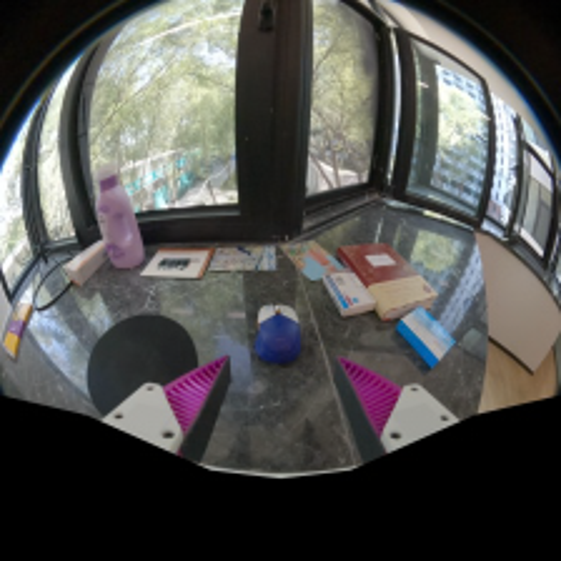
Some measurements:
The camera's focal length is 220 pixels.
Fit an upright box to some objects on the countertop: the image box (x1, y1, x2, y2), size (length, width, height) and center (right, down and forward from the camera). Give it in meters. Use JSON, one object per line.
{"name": "blue computer mouse", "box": [255, 306, 301, 363], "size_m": [0.097, 0.058, 0.041], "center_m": [-0.003, 0.076, 0.316]}

